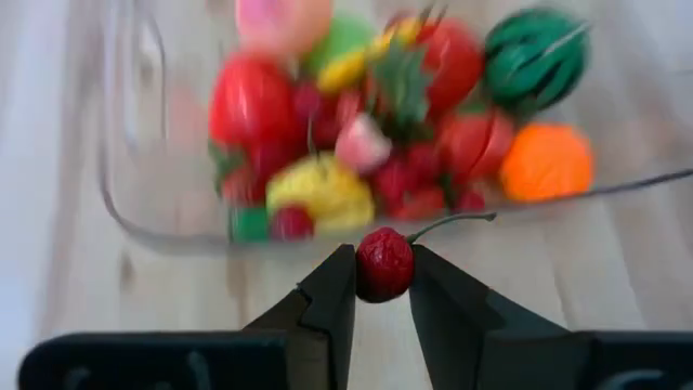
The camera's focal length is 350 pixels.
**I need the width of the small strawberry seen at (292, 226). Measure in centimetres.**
2.0 centimetres

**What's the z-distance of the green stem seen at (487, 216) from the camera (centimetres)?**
21.9 centimetres

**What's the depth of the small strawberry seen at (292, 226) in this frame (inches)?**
6.3 inches

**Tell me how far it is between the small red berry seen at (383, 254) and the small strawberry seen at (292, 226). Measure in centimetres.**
7.4 centimetres

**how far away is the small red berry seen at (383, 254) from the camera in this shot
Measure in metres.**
0.096 metres

